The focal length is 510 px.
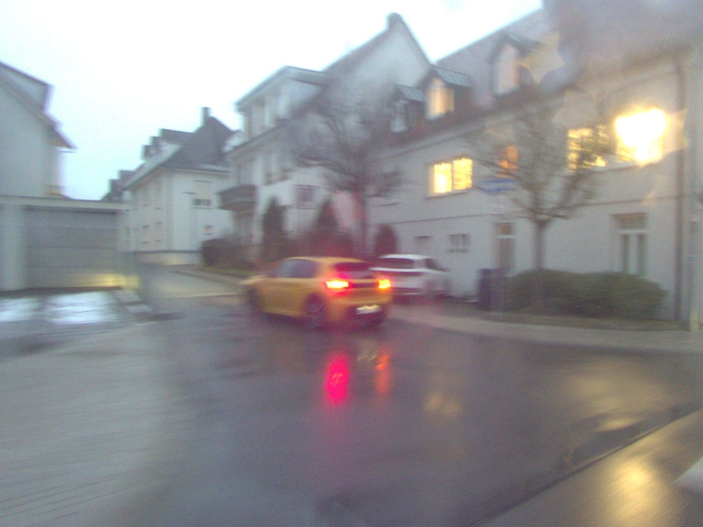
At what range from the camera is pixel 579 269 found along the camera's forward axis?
1478cm

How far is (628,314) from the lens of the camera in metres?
11.8

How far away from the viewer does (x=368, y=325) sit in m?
10.2

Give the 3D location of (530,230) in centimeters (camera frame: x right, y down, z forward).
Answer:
(579, -103, 1636)

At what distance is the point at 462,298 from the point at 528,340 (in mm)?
7320

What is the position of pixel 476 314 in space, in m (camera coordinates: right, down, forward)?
(3.10, 1.22, 12.58)

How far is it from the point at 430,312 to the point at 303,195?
305 inches

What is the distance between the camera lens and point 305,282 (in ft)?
34.2

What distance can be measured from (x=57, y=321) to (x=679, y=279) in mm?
14100

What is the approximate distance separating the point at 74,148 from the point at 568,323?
3078 cm

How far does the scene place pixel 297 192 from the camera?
1837 cm

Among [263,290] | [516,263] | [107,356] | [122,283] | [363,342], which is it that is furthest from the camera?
[516,263]

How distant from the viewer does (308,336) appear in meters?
9.22

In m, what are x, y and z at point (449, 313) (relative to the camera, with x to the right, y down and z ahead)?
(2.42, 1.19, 12.54)

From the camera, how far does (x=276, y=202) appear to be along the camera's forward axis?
74.9 ft

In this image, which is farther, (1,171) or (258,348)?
(1,171)

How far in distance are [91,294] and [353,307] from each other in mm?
8197

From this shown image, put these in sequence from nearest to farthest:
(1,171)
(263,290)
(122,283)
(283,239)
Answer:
1. (263,290)
2. (122,283)
3. (283,239)
4. (1,171)

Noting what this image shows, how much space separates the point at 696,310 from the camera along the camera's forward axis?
1196cm

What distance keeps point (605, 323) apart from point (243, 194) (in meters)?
20.8

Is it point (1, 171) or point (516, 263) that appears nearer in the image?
point (516, 263)

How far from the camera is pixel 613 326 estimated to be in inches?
460
